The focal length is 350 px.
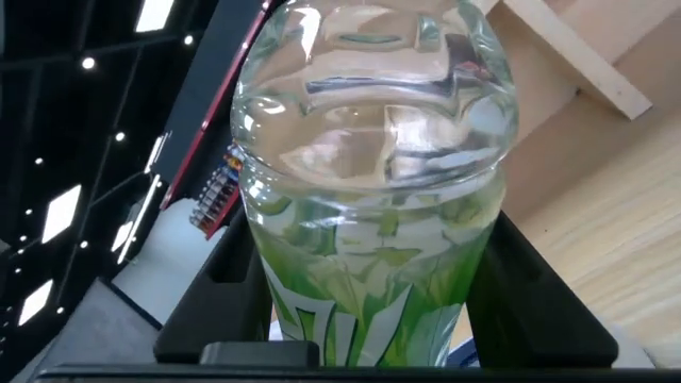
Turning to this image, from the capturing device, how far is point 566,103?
15.60 inches

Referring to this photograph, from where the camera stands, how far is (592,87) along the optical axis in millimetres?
303

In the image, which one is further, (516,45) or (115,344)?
(115,344)

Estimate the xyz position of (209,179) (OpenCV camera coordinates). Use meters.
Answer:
(-0.801, -0.074, 2.185)

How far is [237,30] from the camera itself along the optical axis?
1.814 meters

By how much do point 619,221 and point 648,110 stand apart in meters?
0.115

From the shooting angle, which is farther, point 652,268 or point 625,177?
point 625,177

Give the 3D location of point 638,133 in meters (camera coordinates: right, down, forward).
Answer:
(0.267, -0.050, 0.293)

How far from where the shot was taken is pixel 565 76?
1.196 feet

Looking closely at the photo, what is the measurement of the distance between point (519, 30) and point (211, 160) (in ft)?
6.722

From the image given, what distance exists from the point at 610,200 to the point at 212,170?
7.041 feet

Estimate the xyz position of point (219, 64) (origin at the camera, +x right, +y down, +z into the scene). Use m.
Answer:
(-0.638, -0.702, 1.895)

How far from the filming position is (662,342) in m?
0.195

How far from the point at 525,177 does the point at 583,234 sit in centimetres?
12.1

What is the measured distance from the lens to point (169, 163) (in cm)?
218.7

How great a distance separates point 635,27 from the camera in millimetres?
334

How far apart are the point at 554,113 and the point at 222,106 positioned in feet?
5.983

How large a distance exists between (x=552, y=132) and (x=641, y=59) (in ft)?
0.333

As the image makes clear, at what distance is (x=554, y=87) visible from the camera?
388 millimetres

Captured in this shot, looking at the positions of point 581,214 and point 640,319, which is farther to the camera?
point 581,214

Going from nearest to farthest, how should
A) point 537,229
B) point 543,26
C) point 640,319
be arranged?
point 640,319 → point 543,26 → point 537,229

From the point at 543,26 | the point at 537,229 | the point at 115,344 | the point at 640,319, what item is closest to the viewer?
the point at 640,319

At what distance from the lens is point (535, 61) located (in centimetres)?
37.3
